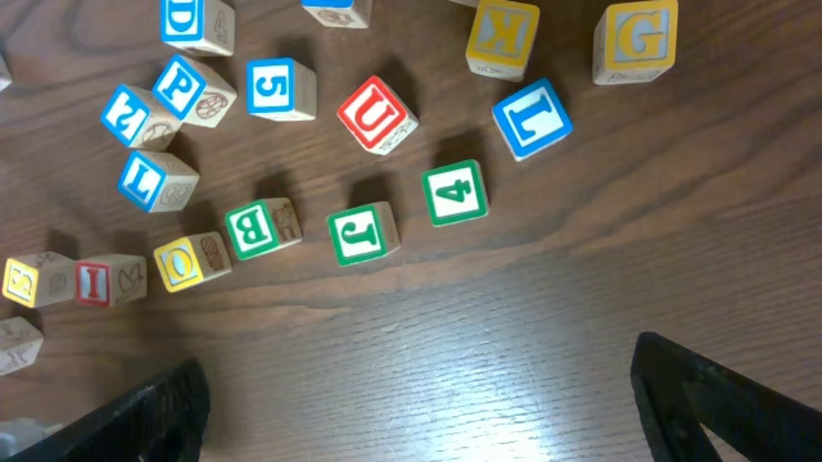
After a horizontal mirror of the image, is the wooden cube located at (39,280) found to the right or left of the block located at (532,119)?
right

Put a dot at the midpoint of the block located at (532,119) and the wooden cube located at (39,280): is the block located at (532,119) to the dot's left or right?
right

